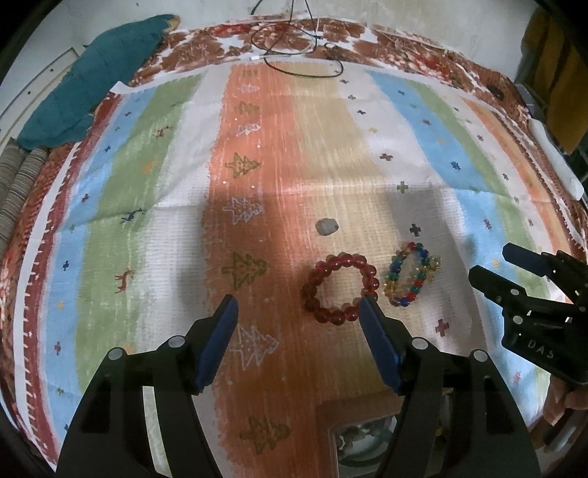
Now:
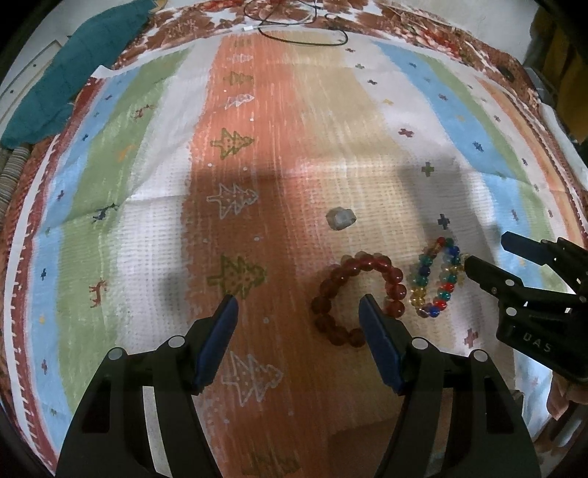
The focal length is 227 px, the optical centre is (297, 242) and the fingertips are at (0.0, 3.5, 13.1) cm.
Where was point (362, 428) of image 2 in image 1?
[345, 400]
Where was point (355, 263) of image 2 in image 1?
[337, 260]
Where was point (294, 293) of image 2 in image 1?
[289, 281]
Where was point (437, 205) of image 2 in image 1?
[410, 217]
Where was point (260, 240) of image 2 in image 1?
[264, 242]
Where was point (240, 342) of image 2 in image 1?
[245, 316]
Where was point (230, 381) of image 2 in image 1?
[236, 348]
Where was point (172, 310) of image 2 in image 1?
[191, 293]
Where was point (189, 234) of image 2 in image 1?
[208, 235]
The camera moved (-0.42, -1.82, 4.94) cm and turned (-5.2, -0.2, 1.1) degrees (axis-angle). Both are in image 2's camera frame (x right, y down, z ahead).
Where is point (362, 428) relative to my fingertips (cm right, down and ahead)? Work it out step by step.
Same point in image 1: (345, 400)
Lens distortion: too large to triangulate
Depth by eye ~ 12.1 cm
Right of the camera ~ 4.8 cm
Down from the camera ~ 13.8 cm
Offset = (right, down, depth) - fingertips = (4.8, 13.8, 12.1) - (0.0, 3.5, 13.1) = (4.8, 10.3, -1.0) cm
Would the fingertips close on that exact spot? no
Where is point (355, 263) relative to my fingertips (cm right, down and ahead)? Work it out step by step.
Same point in image 1: (337, 260)
Lens distortion: small
Without the rotation = (337, 260) rotated by (5.2, 0.2, -1.1) degrees = (338, 239)
Shift in y = 239 - 263 = -24 px
Pixels from centre = 239 - 242 = -3 px
Depth = (focal length * move down - pixels from centre * move ahead) / shift = (227 * (-1.82) - (-3) * 4.94) / (-24) = (-413.14 - (-14.82)) / (-24) = -398.32 / (-24) = 16.6 cm
Right of the camera = (x - centre x) * depth / focal length = (355 - 297) * 16.6 / 227 = 4.2 cm
Down from the camera = (y - centre y) * depth / focal length = (263 - 242) * 16.6 / 227 = 1.5 cm
Offset = (right, down, depth) - fingertips = (4.2, 1.5, 16.6) - (0.0, 3.5, 13.1) = (4.2, -2.0, 3.5) cm
Would the fingertips close on that exact spot? no
